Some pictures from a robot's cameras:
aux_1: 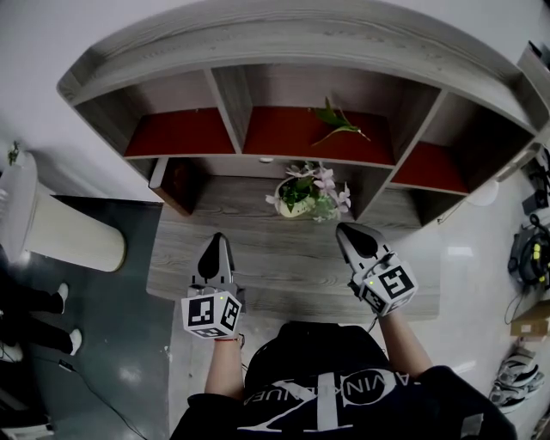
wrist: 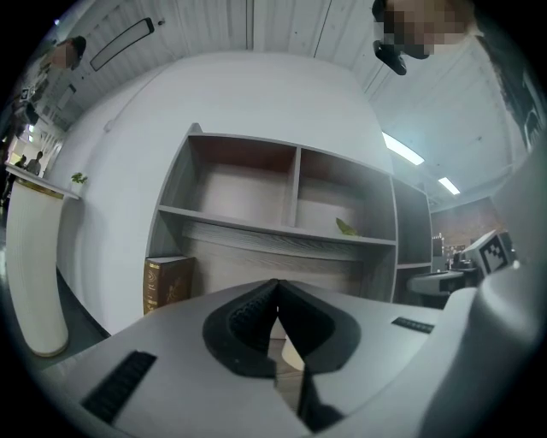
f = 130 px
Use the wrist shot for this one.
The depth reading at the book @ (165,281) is 0.208 metres.
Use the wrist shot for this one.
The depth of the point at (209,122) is 0.459 metres.
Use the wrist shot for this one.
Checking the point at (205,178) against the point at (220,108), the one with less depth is the point at (205,178).
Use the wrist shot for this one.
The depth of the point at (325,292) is 0.084 metres.
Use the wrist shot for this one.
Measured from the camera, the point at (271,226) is 0.252 metres away.
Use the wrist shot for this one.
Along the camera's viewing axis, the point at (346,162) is 0.317 metres out.
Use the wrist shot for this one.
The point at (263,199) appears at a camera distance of 0.402 metres.
